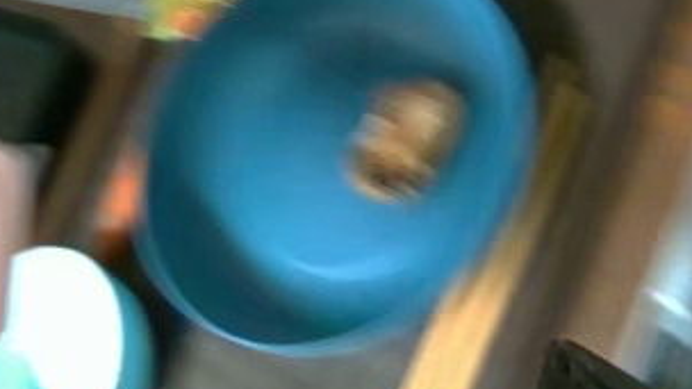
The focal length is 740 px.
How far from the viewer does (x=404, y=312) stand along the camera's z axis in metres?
0.318

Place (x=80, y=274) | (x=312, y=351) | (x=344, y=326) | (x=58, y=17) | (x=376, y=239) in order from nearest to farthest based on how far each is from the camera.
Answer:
(x=312, y=351)
(x=344, y=326)
(x=376, y=239)
(x=80, y=274)
(x=58, y=17)

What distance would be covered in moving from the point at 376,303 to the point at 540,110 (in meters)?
0.115

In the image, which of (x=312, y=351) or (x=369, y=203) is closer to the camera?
(x=312, y=351)

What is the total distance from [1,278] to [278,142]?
237mm

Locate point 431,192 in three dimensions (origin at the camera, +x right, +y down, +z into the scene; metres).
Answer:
(0.038, -0.002, 0.359)

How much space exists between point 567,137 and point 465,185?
4.8cm

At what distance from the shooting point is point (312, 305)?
1.205ft

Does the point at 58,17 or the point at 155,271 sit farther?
the point at 58,17

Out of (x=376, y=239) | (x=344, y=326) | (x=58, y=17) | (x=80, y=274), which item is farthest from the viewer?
(x=58, y=17)

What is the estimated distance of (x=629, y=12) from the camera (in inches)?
13.61

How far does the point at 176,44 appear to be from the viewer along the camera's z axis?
1.540 feet

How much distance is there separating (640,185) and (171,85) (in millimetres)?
232

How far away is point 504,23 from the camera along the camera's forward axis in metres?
0.371

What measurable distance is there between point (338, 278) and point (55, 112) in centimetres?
24.1

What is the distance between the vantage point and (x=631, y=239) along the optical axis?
1.057 ft

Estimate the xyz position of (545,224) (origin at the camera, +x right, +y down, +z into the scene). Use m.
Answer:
(0.082, 0.012, 0.335)

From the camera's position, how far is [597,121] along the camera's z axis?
338 millimetres

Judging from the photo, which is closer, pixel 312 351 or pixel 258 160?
pixel 312 351

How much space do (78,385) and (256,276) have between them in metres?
0.130

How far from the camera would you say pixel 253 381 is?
0.376 m

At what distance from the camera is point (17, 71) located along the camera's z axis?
53.8 centimetres

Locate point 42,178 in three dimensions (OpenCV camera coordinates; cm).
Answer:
(-21.1, -1.0, 48.8)
